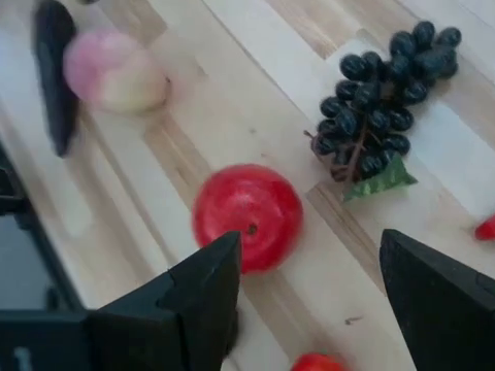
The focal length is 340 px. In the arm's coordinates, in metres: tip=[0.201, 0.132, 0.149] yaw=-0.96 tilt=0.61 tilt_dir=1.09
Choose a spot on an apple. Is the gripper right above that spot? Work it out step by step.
Apple: pixel (248, 215)
Spot straight below the gripper: (360, 244)
Offset right in the image ≈ -0.066 m
Offset up in the image ≈ 0.018 m
Image right, in the arm's axes = (cos(yaw), sin(yaw)) = (cos(-0.96), sin(-0.96)) = (0.574, -0.819)
Image up, in the arm's axes = (-sin(yaw), cos(yaw)) = (0.819, 0.574)
Move = offset right × image right + offset up × image up = -0.066 × (0.574, -0.819) + 0.018 × (0.819, 0.574) = (-0.023, 0.064) m
New position = tip + move = (0.201, 0.132) + (-0.023, 0.064) = (0.178, 0.196) m
Distance to move = √((-0.023)² + 0.064²) = 0.068 m
Lined up (within 0.02 m)? 0.068 ≥ 0.02, so no
